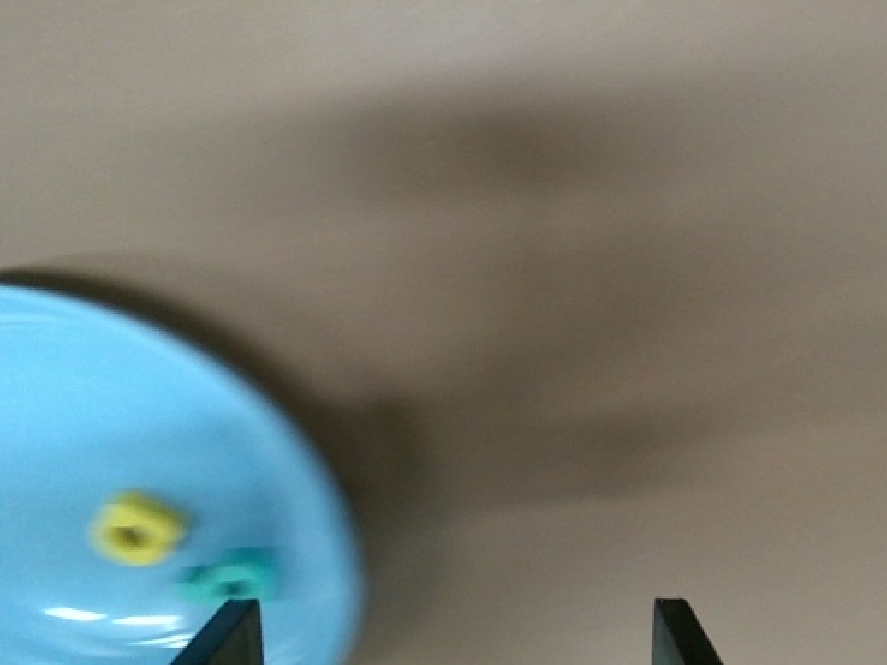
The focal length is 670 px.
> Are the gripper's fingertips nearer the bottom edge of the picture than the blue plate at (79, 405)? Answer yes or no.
Yes.
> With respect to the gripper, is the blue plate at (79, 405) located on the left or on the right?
Relative to my fingers, the blue plate at (79, 405) is on my left.
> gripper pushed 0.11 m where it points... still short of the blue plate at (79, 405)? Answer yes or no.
no
